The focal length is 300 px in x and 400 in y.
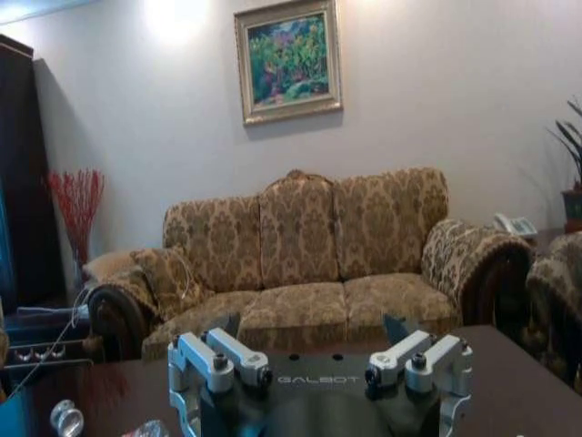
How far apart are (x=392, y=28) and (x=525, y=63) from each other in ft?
3.088

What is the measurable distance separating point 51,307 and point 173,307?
3.212 feet

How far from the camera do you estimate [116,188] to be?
8.234 ft

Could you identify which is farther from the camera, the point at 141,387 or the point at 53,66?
the point at 53,66

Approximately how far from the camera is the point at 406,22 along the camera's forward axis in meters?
2.155

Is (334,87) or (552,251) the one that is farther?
(334,87)

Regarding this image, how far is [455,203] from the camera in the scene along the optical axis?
219.6cm

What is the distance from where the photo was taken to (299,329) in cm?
141.3

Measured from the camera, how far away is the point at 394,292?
154.5 cm

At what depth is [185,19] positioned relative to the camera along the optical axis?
235.3 cm

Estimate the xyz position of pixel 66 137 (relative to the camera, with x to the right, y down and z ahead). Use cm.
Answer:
(-195.8, -55.9, 253.8)

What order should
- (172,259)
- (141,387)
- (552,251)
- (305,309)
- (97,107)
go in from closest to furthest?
(141,387)
(552,251)
(305,309)
(172,259)
(97,107)

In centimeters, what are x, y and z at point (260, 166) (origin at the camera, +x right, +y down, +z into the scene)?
(-26.4, -34.2, 236.2)

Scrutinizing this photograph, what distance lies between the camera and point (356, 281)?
185.6 cm

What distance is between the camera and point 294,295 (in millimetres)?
1742

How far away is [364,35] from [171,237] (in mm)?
1807

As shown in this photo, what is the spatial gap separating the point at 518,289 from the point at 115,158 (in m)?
2.853

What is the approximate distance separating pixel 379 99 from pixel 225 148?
4.020ft

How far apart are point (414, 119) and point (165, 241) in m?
1.950

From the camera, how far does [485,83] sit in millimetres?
2120

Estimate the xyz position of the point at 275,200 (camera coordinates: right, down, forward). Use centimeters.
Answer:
(-12.5, -12.1, 210.0)

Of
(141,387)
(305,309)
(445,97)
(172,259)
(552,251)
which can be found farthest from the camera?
(445,97)

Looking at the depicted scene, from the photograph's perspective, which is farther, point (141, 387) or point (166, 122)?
point (166, 122)
